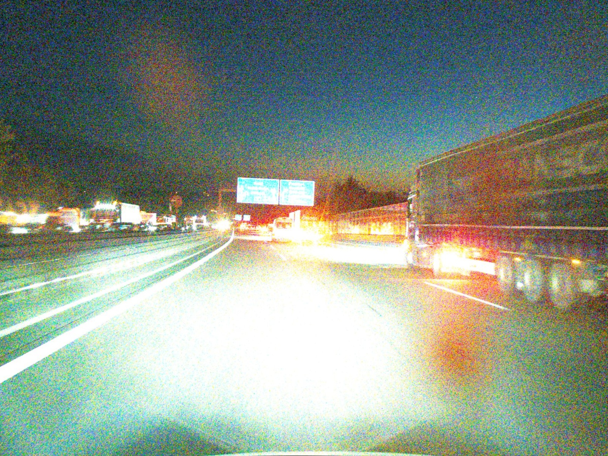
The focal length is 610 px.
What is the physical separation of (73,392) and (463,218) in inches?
565

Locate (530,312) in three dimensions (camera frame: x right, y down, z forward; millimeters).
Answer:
(4350, 1537, 11831)

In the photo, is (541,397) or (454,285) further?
(454,285)

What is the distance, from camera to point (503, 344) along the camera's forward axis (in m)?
8.40

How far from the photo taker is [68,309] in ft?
36.4

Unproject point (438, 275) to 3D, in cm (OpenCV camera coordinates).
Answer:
(460, 156, 2108)

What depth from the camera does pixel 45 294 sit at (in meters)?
11.9

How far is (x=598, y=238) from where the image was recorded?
434 inches

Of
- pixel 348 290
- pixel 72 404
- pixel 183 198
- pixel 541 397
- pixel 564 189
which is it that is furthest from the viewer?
pixel 183 198

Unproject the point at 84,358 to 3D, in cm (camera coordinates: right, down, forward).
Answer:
(-256, 145, 714)

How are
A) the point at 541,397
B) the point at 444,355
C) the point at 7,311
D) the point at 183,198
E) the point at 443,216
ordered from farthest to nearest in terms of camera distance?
1. the point at 183,198
2. the point at 443,216
3. the point at 7,311
4. the point at 444,355
5. the point at 541,397

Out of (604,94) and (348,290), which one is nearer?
(604,94)

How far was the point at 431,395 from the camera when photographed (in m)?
5.74

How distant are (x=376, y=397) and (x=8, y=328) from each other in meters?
5.60

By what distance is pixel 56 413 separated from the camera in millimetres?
5020

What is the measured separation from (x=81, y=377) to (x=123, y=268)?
13.0 meters

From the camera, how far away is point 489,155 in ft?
53.3

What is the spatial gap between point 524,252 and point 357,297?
13.1 feet

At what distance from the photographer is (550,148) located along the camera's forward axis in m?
12.9

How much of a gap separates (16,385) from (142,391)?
130 centimetres

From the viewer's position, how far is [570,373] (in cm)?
672

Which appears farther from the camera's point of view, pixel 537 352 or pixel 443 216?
pixel 443 216

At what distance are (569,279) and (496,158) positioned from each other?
4.53 m
